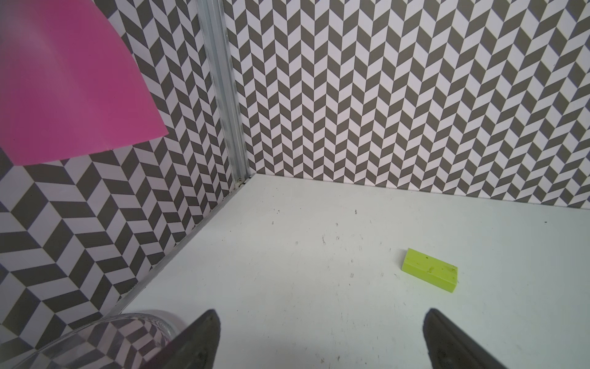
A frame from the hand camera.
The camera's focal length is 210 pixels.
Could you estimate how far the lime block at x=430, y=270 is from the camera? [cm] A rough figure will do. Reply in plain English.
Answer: Measured from the camera, the lime block at x=430, y=270 is 26 centimeters away.
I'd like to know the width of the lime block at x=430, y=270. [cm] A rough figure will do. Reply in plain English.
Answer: Measured across, the lime block at x=430, y=270 comes to 3 centimeters.
